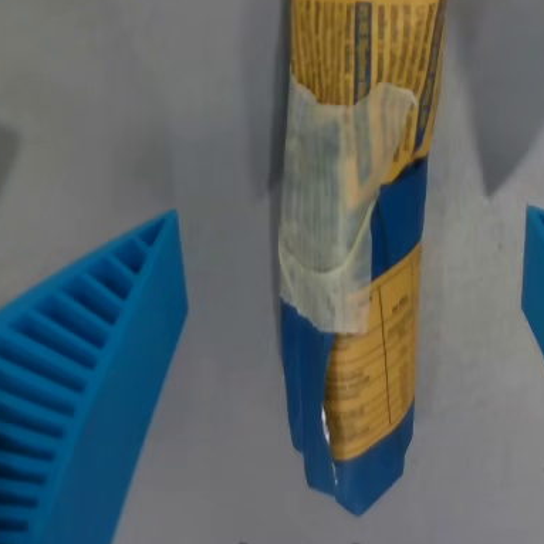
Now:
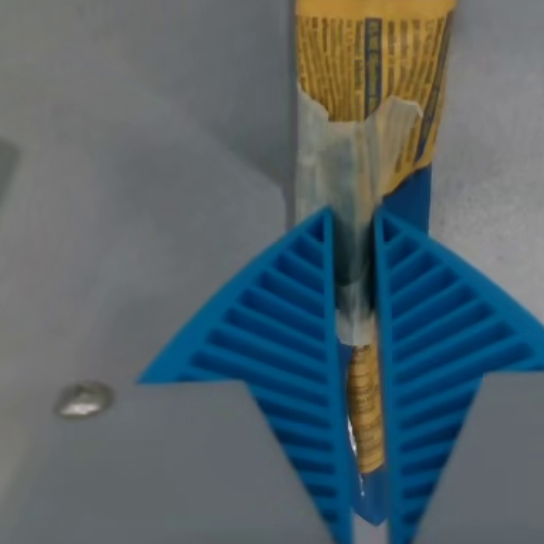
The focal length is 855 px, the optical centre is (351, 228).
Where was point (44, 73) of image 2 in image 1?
[45, 58]
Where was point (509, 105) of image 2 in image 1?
[510, 91]
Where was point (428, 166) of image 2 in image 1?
[426, 155]
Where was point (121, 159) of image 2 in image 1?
[122, 146]
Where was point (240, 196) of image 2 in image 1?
[241, 183]
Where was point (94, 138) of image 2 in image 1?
[95, 124]
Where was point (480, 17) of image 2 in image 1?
[481, 2]
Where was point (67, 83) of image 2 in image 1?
[68, 68]
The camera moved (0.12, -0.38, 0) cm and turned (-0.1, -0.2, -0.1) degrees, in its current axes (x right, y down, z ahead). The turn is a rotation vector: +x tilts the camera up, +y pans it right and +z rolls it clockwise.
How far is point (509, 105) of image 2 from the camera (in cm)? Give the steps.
Match in image 1: (510, 91)
Lens distortion: small
Corrected for the turn = (510, 91) rotated by (0.1, 0.2, 0.1) degrees = (513, 90)
Parallax in y = 90 - 105 = -15 px
Pixels from centre = 90 - 228 = -138 px
Depth = (focal length · move down - pixels from centre · move ahead) / parallax = (855 · (-0.38) - (-138) · 0) / (-15) = (-324.9 - 0) / (-15) = -324.9 / (-15) = 21.7 cm
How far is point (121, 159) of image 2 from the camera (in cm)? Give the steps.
Match in image 1: (122, 146)
Lens distortion: small
Corrected for the turn = (122, 146) rotated by (0.1, 0.2, 0.1) degrees = (125, 144)
Parallax in y = 144 - 159 = -15 px
Pixels from centre = 144 - 228 = -84 px
Depth = (focal length · move down - pixels from centre · move ahead) / parallax = (855 · (-0.38) - (-84) · 0) / (-15) = (-324.9 - 0) / (-15) = -324.9 / (-15) = 21.7 cm
